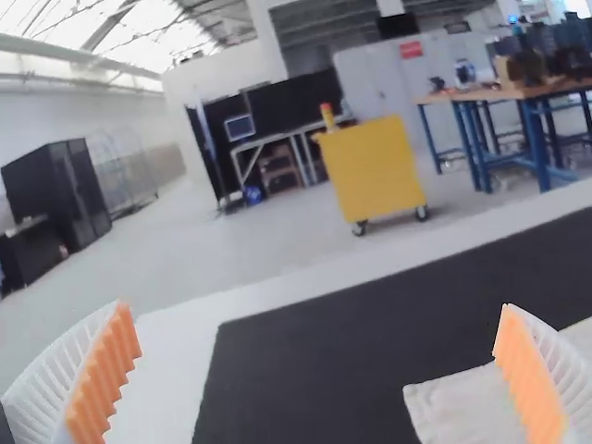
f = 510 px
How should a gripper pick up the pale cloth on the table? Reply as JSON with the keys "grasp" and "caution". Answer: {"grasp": "Pinch a corner or a raised fold of the cloth between the fingers and lift slowly.", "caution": "Avoid pressing the fingertips hard into the table."}
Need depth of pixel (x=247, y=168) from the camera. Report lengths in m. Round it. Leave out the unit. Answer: 7.0
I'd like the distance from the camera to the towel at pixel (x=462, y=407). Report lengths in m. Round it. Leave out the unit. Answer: 0.5
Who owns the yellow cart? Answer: The photo doesn't show who owns the yellow cart, so I can't tell.
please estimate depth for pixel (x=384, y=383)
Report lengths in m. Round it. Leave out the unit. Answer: 0.6
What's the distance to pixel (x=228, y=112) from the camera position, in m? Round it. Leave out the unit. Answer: 7.1
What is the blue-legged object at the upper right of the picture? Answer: It is a workbench with a wooden-looking top and various items on it.
